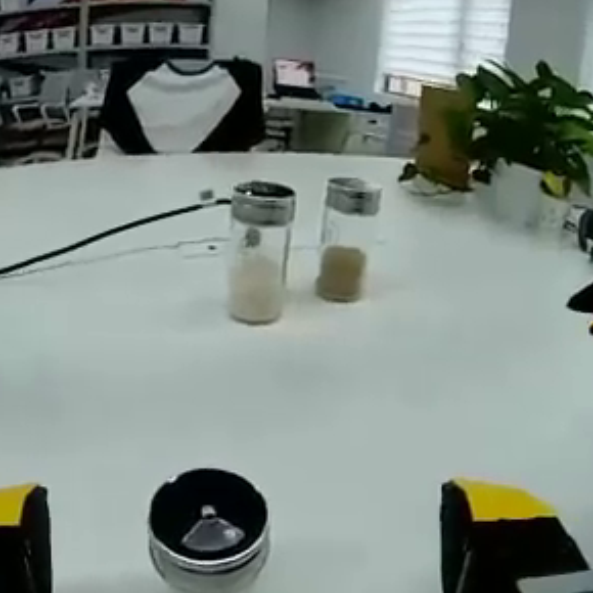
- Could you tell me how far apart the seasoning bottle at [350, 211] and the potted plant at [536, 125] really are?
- 628 mm
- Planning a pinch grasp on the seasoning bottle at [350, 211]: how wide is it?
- 50 mm
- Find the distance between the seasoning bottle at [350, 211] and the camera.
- 400 mm
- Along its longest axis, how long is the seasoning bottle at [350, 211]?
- 129 mm
